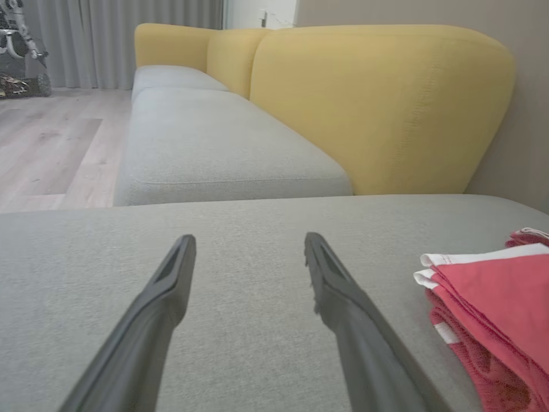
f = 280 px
### Now find how far the surface at (464, 150) is from the yellow back cushion @ (380, 103). No need to be exact. Say it as you would aloud.
Twenty-four centimetres.

### Tell me how far into the scene the yellow back cushion @ (380, 103) sits, measured from the camera. No need to be exact. Say it as you would aloud.
Seventy centimetres.

### Who is nearer to the camera, the surface at (305, 49) or the surface at (389, 186)?
The surface at (389, 186).

### Does the camera see the surface at (359, 88) at a greater distance than the surface at (68, 43)?
No.

### The surface at (464, 150) closer than 100 centimetres to the lens?
Yes.

### checking depth order, the surface at (521, 315) or the surface at (138, 339) nearer the camera?
The surface at (138, 339).

